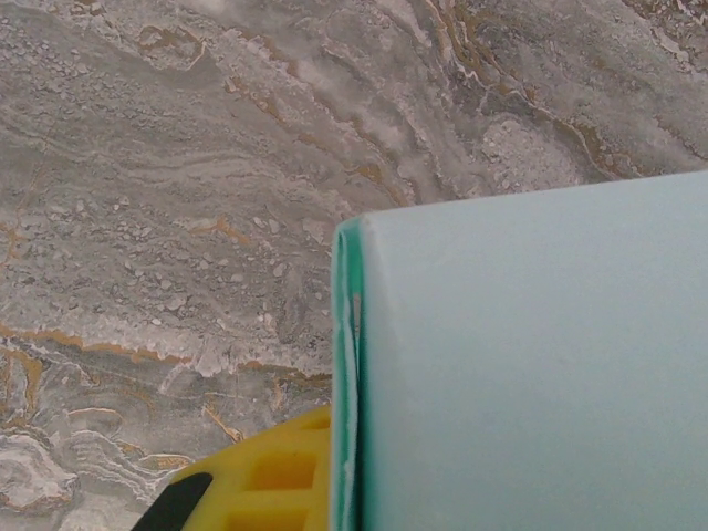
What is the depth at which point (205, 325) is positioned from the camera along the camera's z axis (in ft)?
0.52

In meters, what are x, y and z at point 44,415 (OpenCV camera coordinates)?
(-0.103, 0.049, 0.141)

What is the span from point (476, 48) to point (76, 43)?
161 mm

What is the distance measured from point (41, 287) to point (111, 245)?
0.03m

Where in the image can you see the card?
[531,365]

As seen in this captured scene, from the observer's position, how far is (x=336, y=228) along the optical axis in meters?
0.17

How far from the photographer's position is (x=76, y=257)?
0.15m

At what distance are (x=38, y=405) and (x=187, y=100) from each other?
0.381 ft

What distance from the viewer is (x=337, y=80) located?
177mm

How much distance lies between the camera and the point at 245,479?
0.06 meters

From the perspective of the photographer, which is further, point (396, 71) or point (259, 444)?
point (396, 71)

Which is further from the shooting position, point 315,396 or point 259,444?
point 315,396

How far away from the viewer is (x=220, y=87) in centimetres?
16.3

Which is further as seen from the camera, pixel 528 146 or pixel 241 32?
pixel 528 146

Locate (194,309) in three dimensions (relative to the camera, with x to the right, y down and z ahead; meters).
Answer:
(-0.060, 0.016, 0.157)

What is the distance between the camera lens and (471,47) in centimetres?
19.7

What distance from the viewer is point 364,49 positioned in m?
0.18

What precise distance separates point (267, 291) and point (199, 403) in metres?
0.05
